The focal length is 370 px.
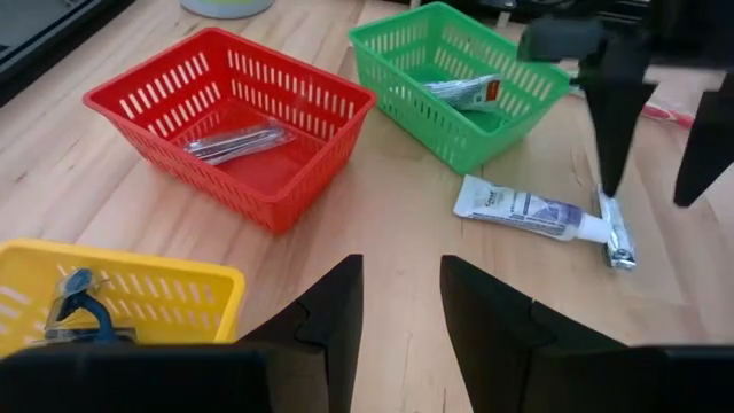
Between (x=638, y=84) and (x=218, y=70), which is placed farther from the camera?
(x=218, y=70)

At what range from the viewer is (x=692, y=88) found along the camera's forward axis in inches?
15.52

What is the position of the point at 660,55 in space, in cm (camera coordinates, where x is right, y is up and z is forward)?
(15.6, 8.3, 19.8)

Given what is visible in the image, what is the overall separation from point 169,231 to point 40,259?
0.075 metres

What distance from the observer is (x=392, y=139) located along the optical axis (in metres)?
0.308

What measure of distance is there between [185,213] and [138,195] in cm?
3.8

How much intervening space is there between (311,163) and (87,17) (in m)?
0.328

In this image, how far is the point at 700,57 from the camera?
0.194 m

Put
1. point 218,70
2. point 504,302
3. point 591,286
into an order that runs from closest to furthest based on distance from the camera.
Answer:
point 504,302, point 591,286, point 218,70

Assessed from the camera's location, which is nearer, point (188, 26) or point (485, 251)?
point (485, 251)

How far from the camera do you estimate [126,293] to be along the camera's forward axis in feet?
0.591

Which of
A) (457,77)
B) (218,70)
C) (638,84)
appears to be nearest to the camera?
(638,84)

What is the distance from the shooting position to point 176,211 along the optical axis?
0.249m

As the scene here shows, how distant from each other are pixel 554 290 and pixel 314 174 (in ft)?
0.553

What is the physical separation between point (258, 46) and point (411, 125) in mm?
131

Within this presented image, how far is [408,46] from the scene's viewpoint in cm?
34.4

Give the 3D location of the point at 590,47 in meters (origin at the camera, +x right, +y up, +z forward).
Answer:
(0.115, 0.085, 0.192)

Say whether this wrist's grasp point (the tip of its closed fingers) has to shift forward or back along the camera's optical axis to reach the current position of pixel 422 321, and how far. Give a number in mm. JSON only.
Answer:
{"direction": "forward", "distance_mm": 108}

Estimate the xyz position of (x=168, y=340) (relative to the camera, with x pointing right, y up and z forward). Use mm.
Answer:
(-108, -69, 196)

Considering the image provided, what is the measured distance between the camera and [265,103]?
0.304 metres

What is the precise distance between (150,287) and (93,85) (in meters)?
0.247

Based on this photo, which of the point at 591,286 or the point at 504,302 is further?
the point at 591,286

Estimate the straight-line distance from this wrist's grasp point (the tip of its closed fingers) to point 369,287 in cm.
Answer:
12.2

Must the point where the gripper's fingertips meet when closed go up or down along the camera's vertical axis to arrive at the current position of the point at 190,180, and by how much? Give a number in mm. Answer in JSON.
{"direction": "up", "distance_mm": 39}

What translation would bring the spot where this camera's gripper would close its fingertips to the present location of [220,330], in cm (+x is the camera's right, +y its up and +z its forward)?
(-7.1, -3.0, 4.0)

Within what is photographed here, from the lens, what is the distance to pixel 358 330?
0.095m

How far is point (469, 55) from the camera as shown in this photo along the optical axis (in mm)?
337
